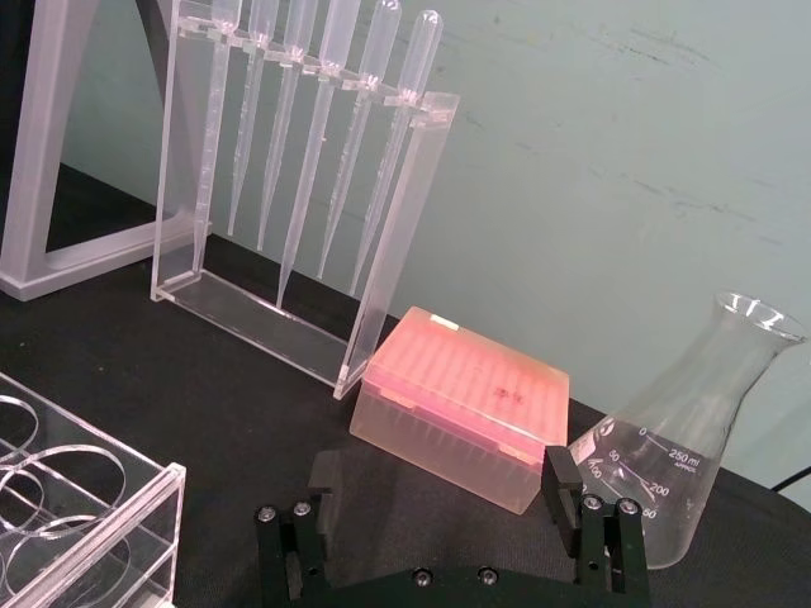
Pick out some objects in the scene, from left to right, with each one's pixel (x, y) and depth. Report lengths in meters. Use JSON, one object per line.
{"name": "white plastic frame", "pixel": [61, 28], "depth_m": 0.262}
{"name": "clear acrylic pipette stand", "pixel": [181, 278], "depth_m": 0.370}
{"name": "clear acrylic tube rack", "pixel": [197, 157], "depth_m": 0.326}
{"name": "clear plastic transfer pipette", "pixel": [261, 22], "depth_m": 0.272}
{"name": "clear plastic transfer pipette", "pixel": [289, 33], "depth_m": 0.269}
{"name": "clear plastic transfer pipette", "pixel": [341, 18], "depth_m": 0.255}
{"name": "clear plastic transfer pipette", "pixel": [370, 58], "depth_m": 0.259}
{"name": "clear plastic transfer pipette", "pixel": [425, 38], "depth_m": 0.238}
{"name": "pink pipette tip box", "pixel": [480, 414], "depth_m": 0.269}
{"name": "glass Erlenmeyer flask", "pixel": [663, 451], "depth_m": 0.250}

